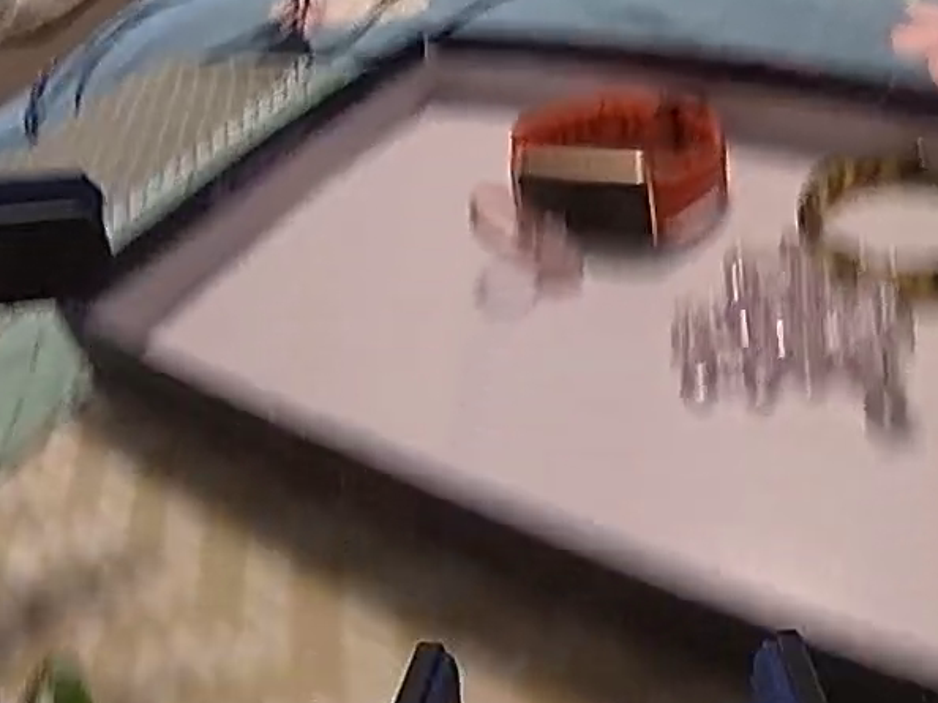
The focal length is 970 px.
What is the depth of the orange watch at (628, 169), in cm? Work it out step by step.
Physical span ~ 6.2 cm
Opposite edges: (510, 169), (725, 169)
Span in pixels = 725 - 510 = 215 px
Distance from the camera = focal length * physical span / span in pixels = 970 * 6.2 / 215 = 28.0 cm
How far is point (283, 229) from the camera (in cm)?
32.4
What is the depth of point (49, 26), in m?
1.794
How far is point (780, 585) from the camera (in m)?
0.189
